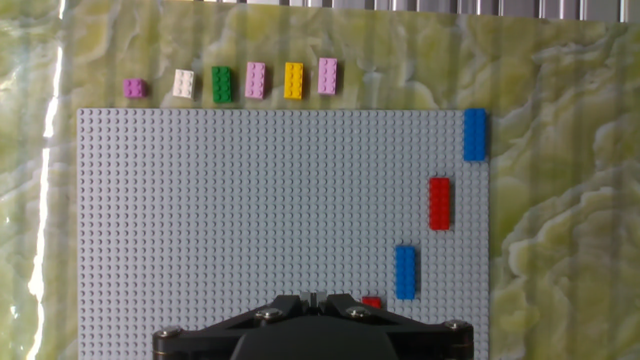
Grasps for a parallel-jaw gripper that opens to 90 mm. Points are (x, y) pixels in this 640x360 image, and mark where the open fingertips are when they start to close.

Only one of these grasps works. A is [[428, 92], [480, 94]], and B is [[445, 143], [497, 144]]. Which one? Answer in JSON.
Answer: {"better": "B", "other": "misses"}

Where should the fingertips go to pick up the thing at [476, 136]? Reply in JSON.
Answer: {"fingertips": [[450, 136], [492, 136]]}

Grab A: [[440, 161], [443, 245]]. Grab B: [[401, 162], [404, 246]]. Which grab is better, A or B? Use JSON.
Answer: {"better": "A", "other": "misses"}

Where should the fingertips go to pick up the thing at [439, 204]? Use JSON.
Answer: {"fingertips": [[416, 203], [457, 203]]}

